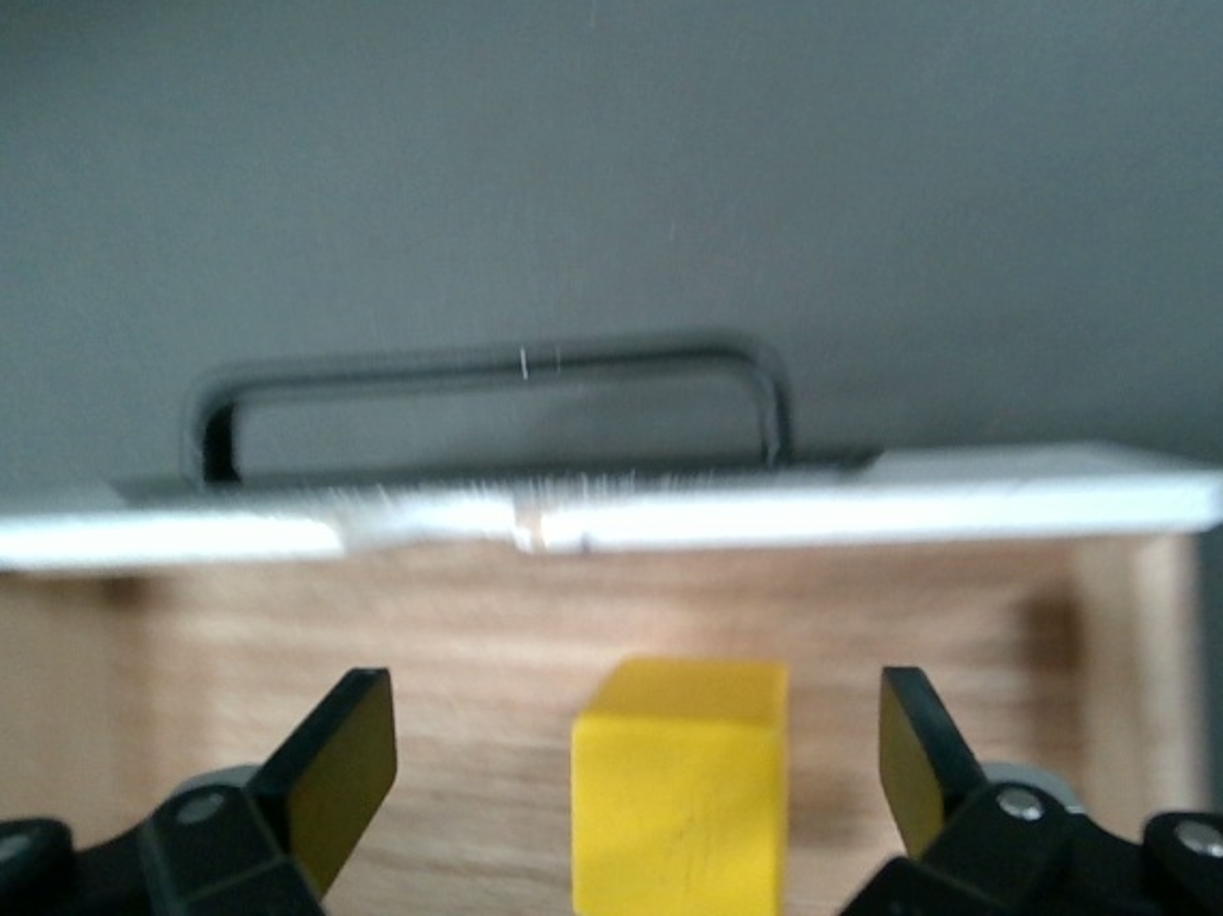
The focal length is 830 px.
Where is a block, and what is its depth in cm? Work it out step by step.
Position in the image: (681, 777)
Endpoints: (571, 786), (788, 786)
Apparent span = 788 - 571 = 217 px
Real span: about 4.4 cm
Depth = focal length * real span / apparent span = 830 * 4.4 / 217 = 16.8 cm
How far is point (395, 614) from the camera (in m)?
0.246
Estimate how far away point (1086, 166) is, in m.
0.320
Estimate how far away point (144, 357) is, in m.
0.385
